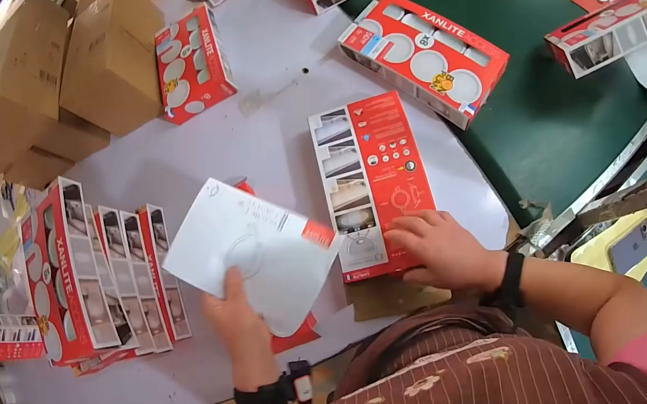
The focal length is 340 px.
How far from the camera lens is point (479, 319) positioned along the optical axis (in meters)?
0.38

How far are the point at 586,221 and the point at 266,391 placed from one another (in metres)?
0.63

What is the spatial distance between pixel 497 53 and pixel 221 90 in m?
0.62

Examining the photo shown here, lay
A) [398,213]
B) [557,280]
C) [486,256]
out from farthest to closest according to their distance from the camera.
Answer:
1. [398,213]
2. [486,256]
3. [557,280]

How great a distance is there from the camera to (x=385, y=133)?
1.926ft

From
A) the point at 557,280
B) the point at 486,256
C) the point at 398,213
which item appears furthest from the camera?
the point at 398,213

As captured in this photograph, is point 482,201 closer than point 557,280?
No

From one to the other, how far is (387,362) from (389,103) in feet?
1.44

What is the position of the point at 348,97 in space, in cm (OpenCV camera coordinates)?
(5.4, -22.2, 68.7)

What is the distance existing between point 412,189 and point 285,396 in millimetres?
381

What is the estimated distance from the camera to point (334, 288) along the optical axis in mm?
612

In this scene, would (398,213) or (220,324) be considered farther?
(398,213)

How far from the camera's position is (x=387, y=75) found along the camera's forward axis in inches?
25.22

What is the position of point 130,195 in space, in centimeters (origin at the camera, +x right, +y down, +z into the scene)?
(-53.2, -1.1, 81.8)

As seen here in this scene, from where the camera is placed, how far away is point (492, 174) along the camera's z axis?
1.915 ft

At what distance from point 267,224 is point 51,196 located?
0.42 metres

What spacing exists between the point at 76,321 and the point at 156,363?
1.107 feet

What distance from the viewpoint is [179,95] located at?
725mm

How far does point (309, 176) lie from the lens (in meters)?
0.66

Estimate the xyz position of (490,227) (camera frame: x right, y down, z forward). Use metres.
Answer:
(0.313, 0.051, 0.573)

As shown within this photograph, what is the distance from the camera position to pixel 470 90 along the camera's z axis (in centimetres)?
56.0

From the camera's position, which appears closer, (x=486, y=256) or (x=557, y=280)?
(x=557, y=280)

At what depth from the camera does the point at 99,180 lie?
85.8 cm
